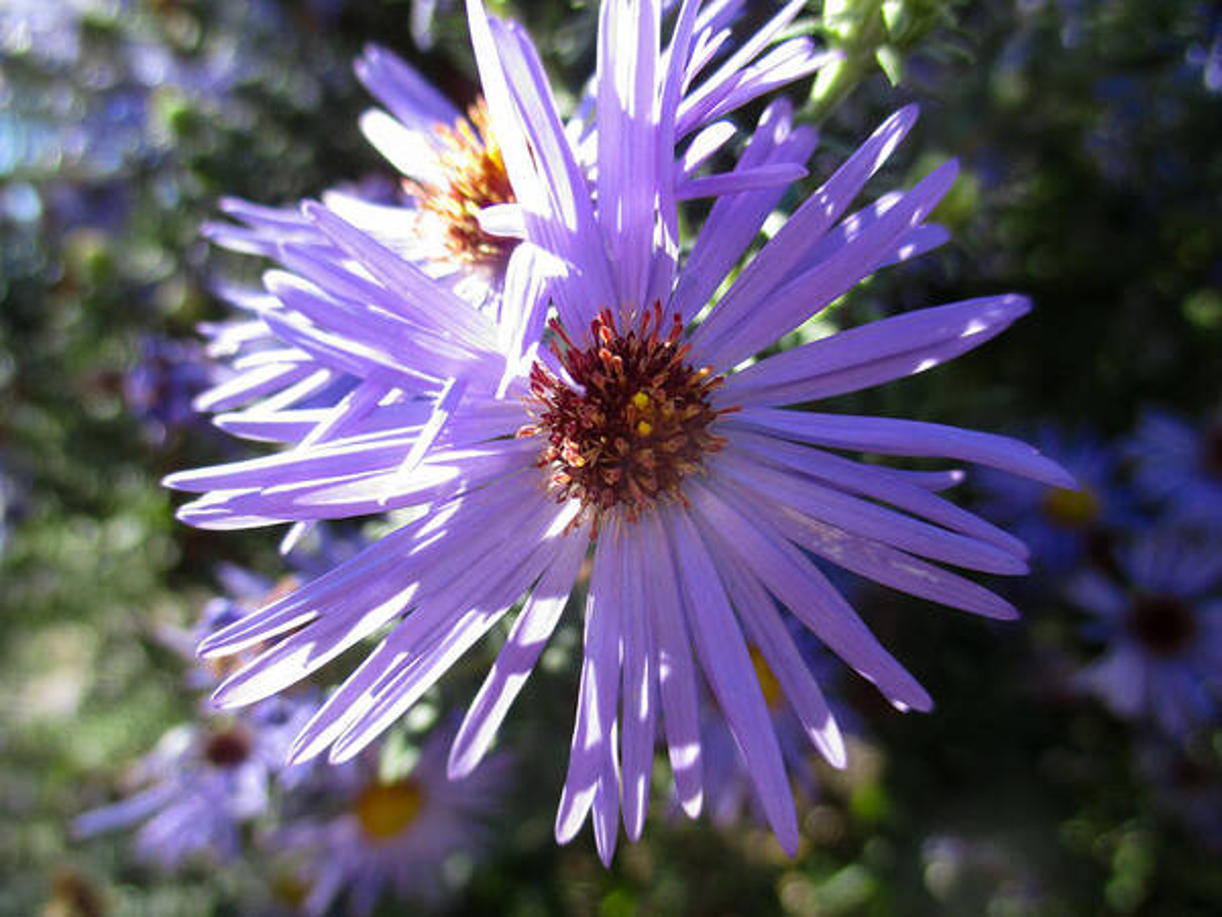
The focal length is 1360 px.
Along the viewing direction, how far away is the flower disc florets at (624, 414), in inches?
It's roughly 2.2 inches from the lens.
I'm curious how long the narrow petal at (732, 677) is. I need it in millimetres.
close to 14 millimetres
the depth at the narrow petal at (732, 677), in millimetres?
53 millimetres or so.
